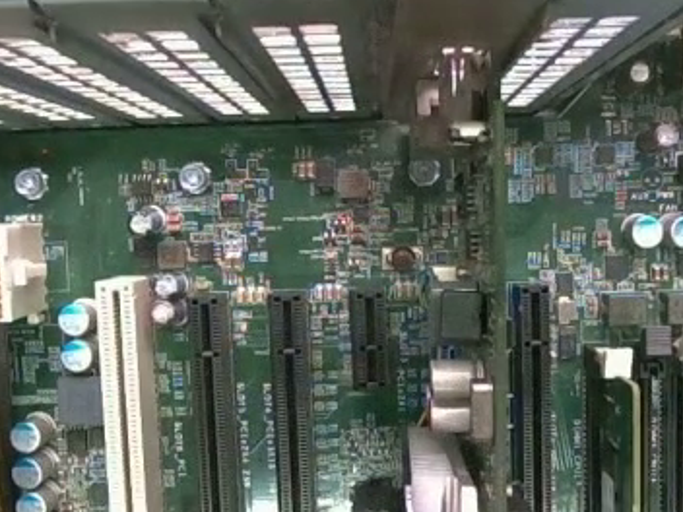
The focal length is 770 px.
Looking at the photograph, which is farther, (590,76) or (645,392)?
(645,392)

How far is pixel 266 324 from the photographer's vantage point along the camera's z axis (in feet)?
0.653

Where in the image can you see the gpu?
(464, 386)

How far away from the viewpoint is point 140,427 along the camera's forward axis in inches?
7.55

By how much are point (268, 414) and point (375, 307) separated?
40 millimetres

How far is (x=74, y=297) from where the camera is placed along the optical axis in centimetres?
20.1

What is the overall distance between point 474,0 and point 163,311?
0.406 feet

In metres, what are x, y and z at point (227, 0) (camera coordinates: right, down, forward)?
(-0.013, -0.030, 0.092)

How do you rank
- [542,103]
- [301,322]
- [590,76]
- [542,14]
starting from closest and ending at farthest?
1. [542,14]
2. [590,76]
3. [542,103]
4. [301,322]

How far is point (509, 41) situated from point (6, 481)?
165 millimetres

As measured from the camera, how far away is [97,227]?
0.657ft

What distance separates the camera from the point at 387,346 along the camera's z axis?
0.645 feet

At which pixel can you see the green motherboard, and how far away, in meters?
[286, 227], 0.198 meters

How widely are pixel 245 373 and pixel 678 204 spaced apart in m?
0.120

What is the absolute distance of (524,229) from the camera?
0.194 meters

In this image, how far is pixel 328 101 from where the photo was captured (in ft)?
0.551

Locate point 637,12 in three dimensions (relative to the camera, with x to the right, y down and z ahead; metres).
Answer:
(0.039, -0.032, 0.098)

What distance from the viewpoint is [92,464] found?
0.664 ft
